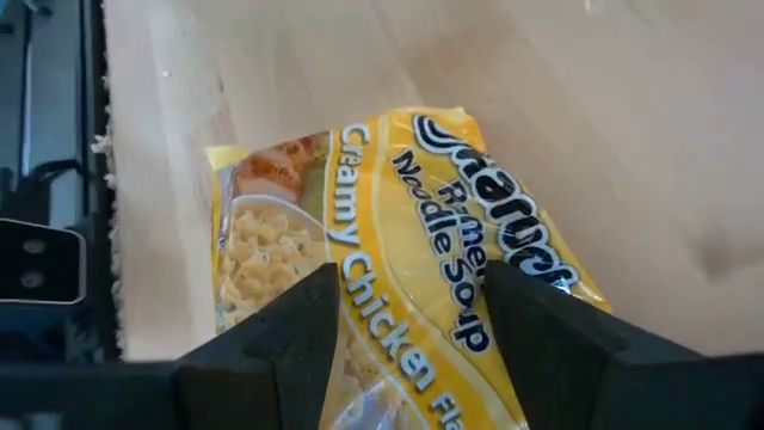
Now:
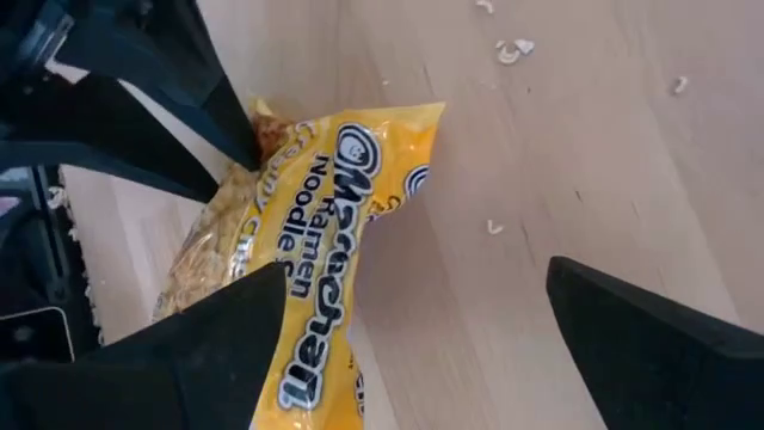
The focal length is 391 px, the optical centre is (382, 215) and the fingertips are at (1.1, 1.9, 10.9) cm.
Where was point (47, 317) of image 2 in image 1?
[61, 237]
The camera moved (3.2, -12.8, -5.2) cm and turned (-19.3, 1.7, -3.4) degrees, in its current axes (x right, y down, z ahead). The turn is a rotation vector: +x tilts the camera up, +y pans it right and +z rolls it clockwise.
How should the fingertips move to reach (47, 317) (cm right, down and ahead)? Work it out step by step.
Same point in image 1: (61, 237)
Lens distortion: small
Without the rotation = (61, 237) rotated by (19.3, -1.7, 3.4) degrees = (28, 80)
Shift in y = 80 - 317 = -237 px
Pixels from centre = 80 - 215 = -135 px
Depth = (focal length * move down - pixels from centre * move ahead) / shift = (391 * (-12.8) - (-135) * (-5.2)) / (-237) = (-5004.8 - 702) / (-237) = -5706.8 / (-237) = 24.1 cm
Right of the camera ≈ -21.0 cm
Down from the camera ≈ 6.3 cm
From the fingertips = (right, down, depth) - fingertips = (-21.0, 6.3, 24.1) - (1.1, 1.9, 10.9) = (-22.1, 4.4, 13.2) cm
Between the fingers? no
